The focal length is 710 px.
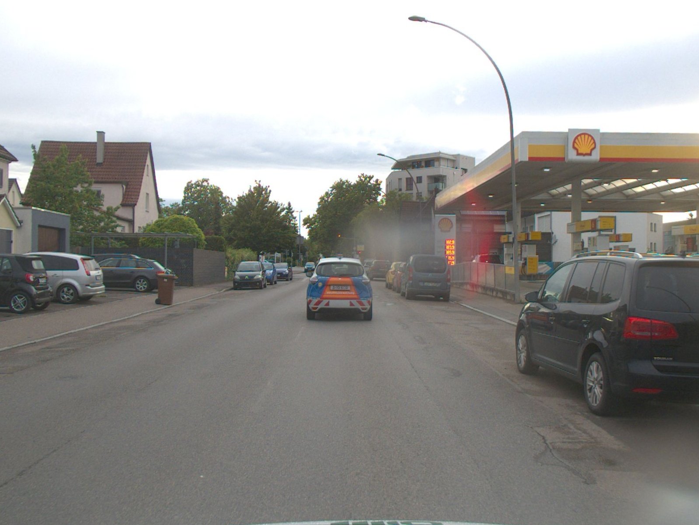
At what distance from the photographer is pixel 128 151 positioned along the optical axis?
192 ft

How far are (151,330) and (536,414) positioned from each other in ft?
36.3

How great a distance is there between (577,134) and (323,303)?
47.1 ft

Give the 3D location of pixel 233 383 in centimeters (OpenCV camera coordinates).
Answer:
(-148, 146, 904)

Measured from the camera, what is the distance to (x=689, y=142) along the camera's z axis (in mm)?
27100

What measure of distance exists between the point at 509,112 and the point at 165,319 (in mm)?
14403

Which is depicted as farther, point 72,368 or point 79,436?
point 72,368

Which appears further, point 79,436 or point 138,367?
point 138,367

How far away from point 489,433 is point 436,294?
21.8m

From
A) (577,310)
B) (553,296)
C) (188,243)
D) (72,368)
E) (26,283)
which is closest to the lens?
(577,310)

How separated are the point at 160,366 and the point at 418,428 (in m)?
5.39

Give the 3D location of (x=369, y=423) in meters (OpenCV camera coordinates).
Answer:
(0.19, 1.46, 6.74)

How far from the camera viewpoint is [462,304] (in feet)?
86.0

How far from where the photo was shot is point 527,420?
6954mm

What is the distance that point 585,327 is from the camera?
7867mm

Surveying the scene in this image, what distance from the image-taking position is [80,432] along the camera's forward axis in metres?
6.52

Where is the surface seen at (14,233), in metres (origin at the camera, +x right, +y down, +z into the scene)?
(-13.88, -1.16, 29.31)

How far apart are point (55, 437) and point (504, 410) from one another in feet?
14.5

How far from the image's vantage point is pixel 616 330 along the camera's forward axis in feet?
23.2

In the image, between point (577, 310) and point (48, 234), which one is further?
point (48, 234)

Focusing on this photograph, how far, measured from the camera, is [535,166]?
2994cm

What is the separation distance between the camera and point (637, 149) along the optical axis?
2704cm

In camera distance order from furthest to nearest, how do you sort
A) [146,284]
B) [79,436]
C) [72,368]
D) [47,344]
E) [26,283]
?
[146,284]
[26,283]
[47,344]
[72,368]
[79,436]
